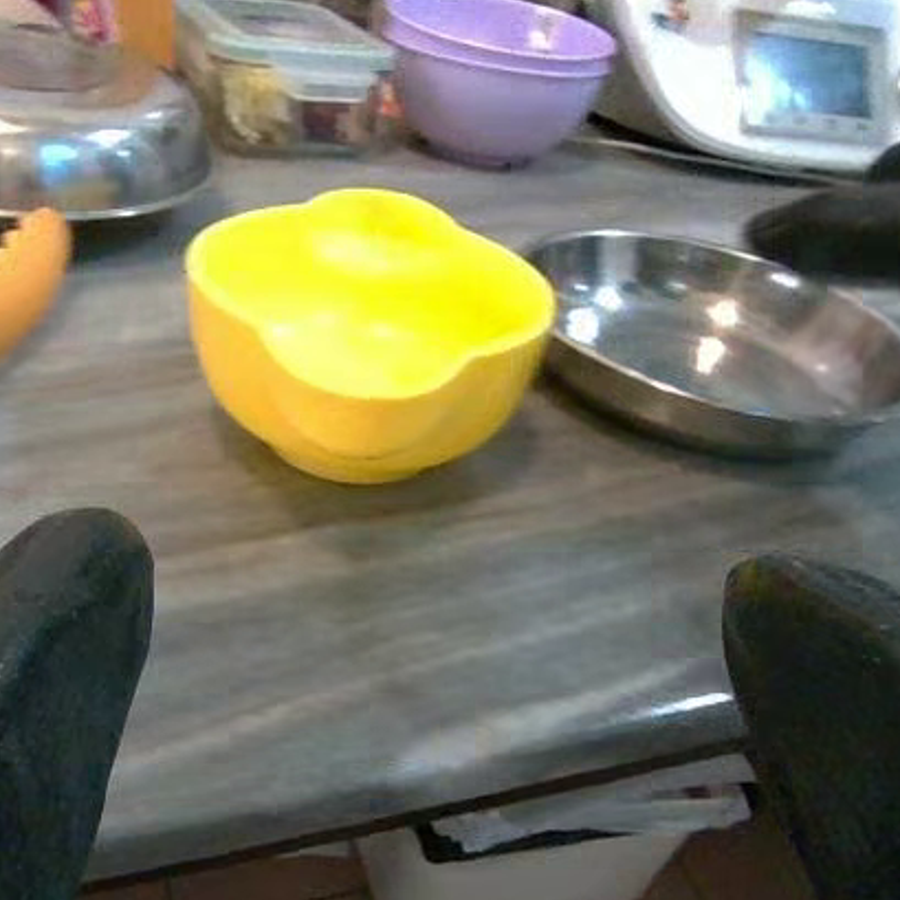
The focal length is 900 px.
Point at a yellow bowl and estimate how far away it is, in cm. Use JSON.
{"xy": [372, 320], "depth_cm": 29.8}
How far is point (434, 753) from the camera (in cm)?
19.8
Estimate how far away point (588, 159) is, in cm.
57.0
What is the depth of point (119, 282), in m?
0.35
